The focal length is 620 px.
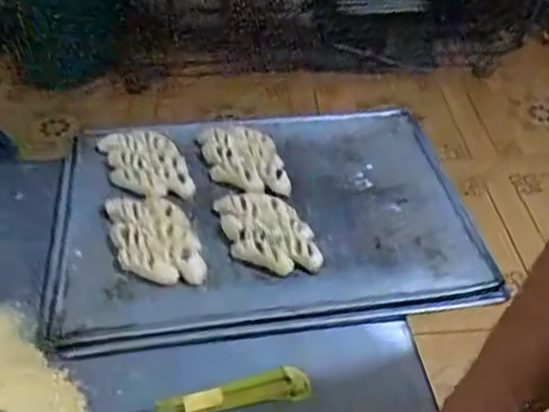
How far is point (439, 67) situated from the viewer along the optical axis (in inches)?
85.73

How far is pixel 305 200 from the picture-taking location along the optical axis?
70.8 centimetres

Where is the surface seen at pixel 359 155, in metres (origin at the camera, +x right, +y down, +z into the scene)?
(0.110, -0.065, 0.791)

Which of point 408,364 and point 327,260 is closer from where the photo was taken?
point 408,364

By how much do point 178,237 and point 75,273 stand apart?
0.11 meters

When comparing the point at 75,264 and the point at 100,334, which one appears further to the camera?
the point at 75,264

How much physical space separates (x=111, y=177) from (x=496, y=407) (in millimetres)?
496

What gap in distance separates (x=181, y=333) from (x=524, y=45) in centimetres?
207.7

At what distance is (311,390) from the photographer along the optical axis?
553mm

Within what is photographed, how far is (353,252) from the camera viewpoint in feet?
2.13

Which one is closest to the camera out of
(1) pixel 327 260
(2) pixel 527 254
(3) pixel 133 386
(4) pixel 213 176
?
(3) pixel 133 386

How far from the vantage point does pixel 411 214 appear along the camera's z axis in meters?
0.70

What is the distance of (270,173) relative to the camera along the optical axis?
2.387 feet

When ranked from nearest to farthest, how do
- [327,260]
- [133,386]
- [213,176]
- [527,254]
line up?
1. [133,386]
2. [327,260]
3. [213,176]
4. [527,254]

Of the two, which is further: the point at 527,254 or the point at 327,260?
the point at 527,254

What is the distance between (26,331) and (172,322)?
0.485 ft

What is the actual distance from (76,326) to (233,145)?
0.29 m

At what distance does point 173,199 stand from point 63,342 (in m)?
0.20

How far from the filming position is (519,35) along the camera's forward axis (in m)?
2.22

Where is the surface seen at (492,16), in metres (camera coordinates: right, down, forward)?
(0.754, -0.655, 2.105)

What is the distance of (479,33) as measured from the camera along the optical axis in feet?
6.95

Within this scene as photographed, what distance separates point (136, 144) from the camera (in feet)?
2.47

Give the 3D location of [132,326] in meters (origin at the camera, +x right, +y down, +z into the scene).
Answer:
(-0.133, 0.113, 0.581)
